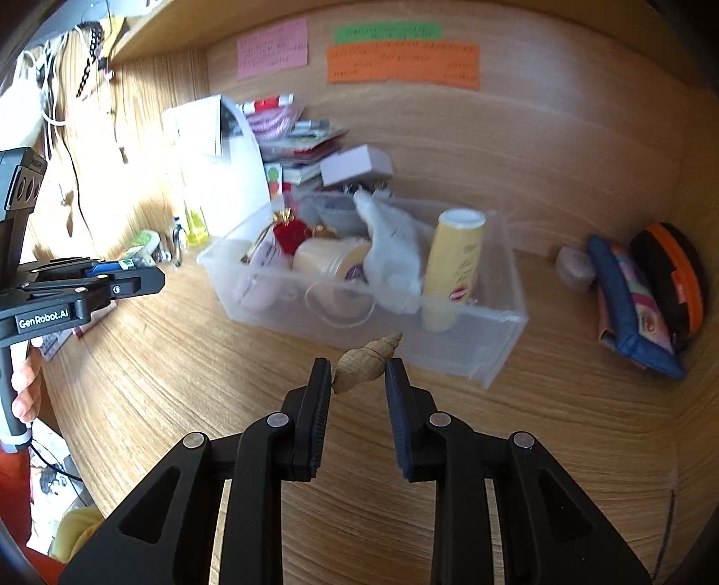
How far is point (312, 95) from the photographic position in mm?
331

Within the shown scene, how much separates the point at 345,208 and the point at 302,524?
1.019 feet

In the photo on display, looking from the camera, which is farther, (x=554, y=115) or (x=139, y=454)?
(x=554, y=115)

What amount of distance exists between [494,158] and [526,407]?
29.2cm

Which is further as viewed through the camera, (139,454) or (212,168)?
(212,168)

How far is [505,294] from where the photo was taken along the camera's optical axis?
0.185m

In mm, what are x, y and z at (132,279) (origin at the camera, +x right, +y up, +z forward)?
(-145, 13, 138)

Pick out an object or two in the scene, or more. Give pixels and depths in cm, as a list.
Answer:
- tan spiral seashell (366, 362): 12.3 cm

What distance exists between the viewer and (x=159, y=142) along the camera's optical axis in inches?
12.99

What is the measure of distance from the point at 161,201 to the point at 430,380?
497 millimetres

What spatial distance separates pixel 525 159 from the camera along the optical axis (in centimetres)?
27.2

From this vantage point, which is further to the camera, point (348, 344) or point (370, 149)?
point (370, 149)

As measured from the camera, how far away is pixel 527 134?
0.818 ft

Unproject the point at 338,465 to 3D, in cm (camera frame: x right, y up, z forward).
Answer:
(-1.1, -10.7, 15.8)

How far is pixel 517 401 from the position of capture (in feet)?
0.597

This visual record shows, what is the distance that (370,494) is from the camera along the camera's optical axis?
14.2 cm

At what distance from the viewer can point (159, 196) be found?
14.82 inches

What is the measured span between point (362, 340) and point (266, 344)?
8.9 centimetres
